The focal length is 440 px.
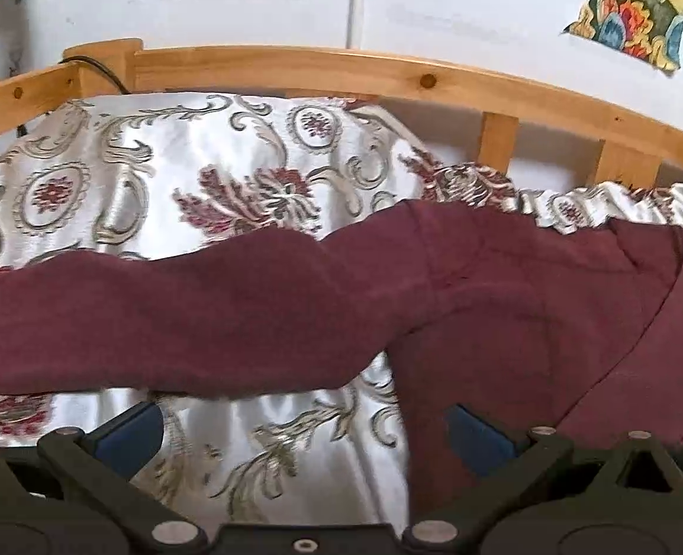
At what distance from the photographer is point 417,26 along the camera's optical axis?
53.0 cm

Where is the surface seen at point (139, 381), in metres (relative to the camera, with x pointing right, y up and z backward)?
(-0.110, -0.056, -0.220)

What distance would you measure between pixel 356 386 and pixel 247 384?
8.8 cm

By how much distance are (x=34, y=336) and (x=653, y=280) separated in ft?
1.829

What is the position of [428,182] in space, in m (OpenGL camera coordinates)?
(0.103, 0.112, -0.510)

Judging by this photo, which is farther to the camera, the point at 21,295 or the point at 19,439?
the point at 21,295

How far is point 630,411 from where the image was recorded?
11.70 inches

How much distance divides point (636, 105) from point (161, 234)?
0.704 m

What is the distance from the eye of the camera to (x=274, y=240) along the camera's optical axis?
288mm

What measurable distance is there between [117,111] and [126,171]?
114mm

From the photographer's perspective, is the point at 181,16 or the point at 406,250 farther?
the point at 181,16

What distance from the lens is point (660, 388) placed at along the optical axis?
1.027 ft

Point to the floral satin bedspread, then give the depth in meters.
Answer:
(195, 175), 0.336 meters

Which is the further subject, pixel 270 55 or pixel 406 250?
pixel 270 55

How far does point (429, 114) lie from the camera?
54.8 centimetres

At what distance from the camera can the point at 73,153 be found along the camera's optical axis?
1.057ft

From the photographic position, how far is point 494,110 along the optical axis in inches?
20.61

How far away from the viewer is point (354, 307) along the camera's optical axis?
1.078 ft
